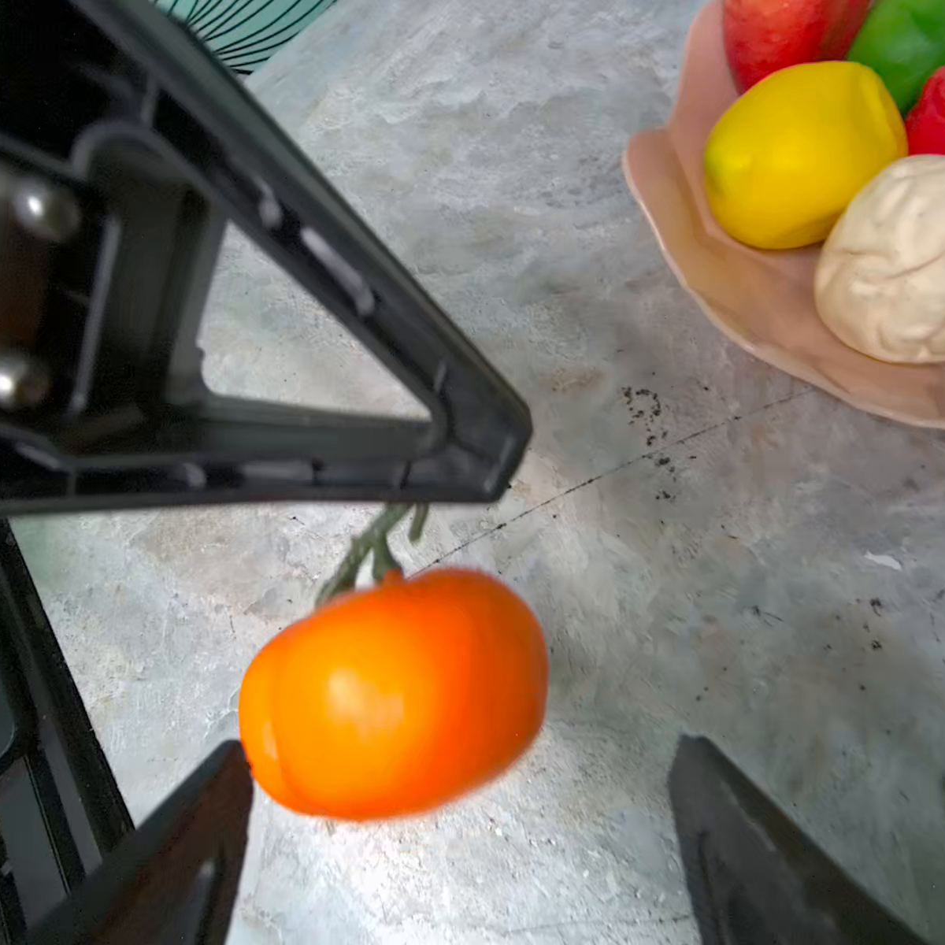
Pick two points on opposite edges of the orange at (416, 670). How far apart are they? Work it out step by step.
True span ~ 4.4 cm
Edges: (284, 807), (501, 583)
Apparent span = sqrt((501 - 284)**2 + (807 - 583)**2) = 312 px
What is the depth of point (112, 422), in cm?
7.9
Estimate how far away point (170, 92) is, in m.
0.06
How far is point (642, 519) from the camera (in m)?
0.23
